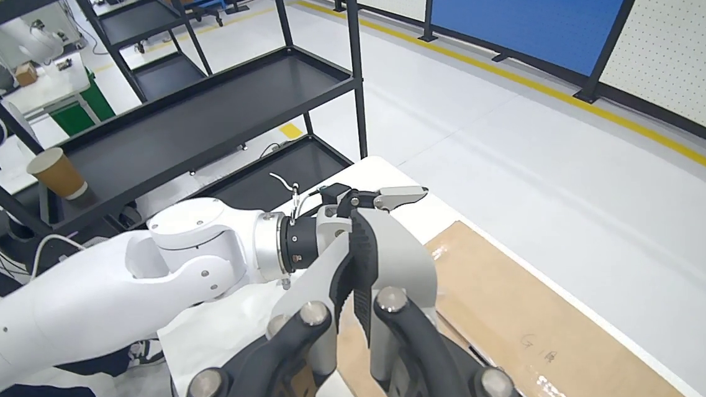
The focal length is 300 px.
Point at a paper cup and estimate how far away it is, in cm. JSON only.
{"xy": [56, 174], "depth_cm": 54.0}
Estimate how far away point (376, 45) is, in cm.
270.3
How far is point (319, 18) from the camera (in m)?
3.195
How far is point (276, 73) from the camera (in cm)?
86.5
